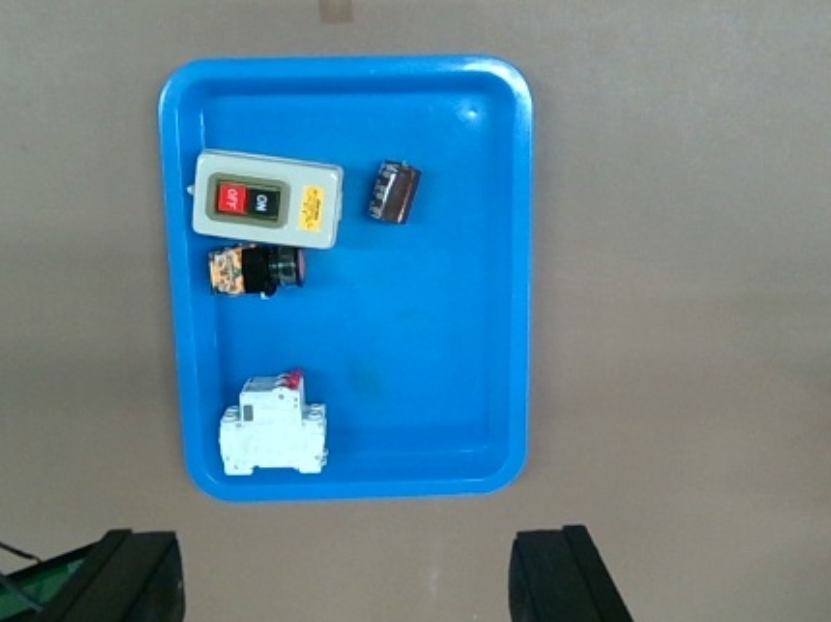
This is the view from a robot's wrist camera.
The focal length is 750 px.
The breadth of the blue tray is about 260 mm.
